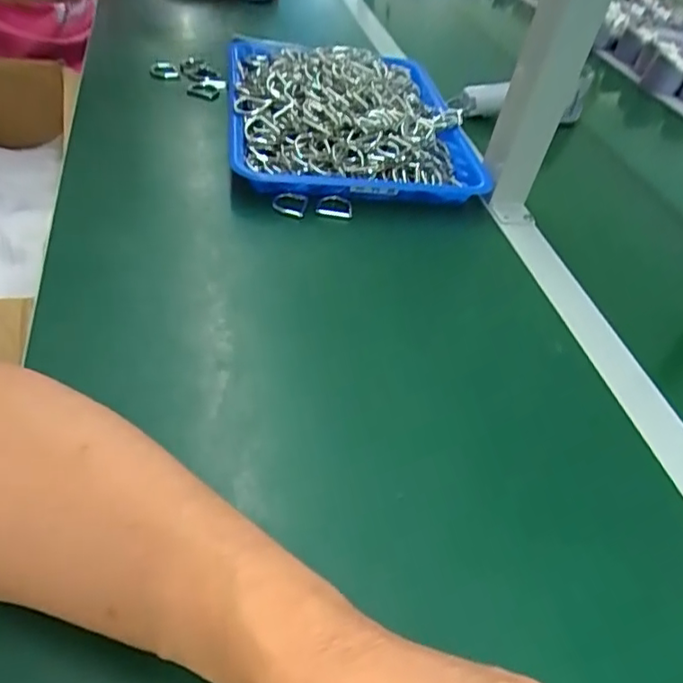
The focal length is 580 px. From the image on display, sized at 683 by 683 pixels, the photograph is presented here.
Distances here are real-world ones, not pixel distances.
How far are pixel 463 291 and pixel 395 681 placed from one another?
33.6 centimetres

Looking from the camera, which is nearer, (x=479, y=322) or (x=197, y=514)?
(x=197, y=514)

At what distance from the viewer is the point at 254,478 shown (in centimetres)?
33.8

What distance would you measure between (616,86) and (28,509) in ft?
3.676

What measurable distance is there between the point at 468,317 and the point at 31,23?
2.121 feet

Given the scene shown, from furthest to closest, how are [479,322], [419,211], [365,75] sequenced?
[365,75] → [419,211] → [479,322]

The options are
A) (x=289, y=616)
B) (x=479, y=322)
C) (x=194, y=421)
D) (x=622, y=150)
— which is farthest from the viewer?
(x=622, y=150)

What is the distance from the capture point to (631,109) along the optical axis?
3.199ft

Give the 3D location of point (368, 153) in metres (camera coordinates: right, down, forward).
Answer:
(0.025, -0.178, 0.552)

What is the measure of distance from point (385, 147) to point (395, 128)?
3.1 cm

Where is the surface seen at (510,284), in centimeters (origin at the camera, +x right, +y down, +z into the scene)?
(14.1, -4.8, 48.7)

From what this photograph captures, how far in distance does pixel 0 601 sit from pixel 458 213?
0.461 m

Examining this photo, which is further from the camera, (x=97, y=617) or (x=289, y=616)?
(x=97, y=617)

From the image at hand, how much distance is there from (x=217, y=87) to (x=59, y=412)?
51.2 cm

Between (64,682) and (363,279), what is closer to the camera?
(64,682)

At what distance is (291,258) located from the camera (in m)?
0.476

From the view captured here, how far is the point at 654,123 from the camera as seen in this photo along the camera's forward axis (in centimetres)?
93.5

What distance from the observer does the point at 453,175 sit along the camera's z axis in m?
0.592

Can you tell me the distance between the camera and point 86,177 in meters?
0.710

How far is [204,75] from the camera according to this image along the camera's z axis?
0.668 meters

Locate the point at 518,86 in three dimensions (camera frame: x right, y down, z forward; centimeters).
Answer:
(15.4, -22.2, 50.7)

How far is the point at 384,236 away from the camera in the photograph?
50.6 cm

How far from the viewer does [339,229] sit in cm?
51.7
